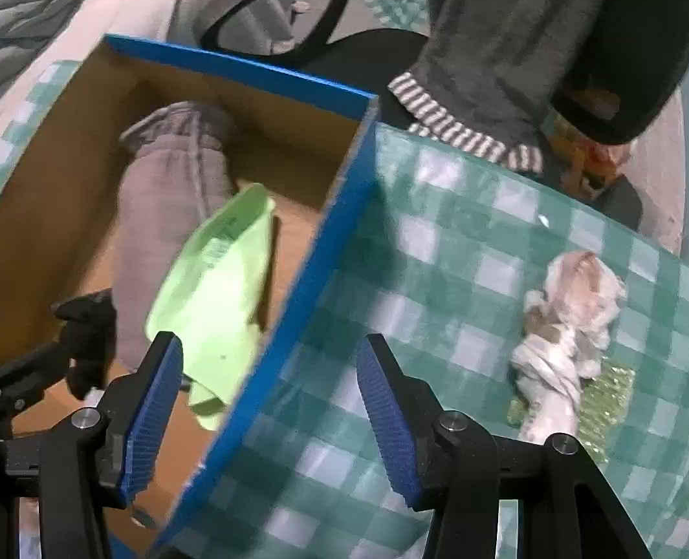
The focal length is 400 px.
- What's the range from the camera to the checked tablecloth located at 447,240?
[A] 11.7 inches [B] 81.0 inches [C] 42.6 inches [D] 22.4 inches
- [A] 11.7 inches
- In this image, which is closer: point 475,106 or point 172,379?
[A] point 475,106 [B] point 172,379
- [B] point 172,379
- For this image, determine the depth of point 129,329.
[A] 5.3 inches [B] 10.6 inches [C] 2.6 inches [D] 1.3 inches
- [B] 10.6 inches
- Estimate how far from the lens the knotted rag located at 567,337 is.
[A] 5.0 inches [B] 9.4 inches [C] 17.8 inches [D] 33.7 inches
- [B] 9.4 inches
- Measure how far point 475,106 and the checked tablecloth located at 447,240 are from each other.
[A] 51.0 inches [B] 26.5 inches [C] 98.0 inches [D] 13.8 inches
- [D] 13.8 inches
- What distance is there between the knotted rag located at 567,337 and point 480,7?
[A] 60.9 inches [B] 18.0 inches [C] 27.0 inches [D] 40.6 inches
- [B] 18.0 inches
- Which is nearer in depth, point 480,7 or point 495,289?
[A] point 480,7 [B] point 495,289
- [B] point 495,289
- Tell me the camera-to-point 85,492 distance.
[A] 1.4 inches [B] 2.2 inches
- [B] 2.2 inches
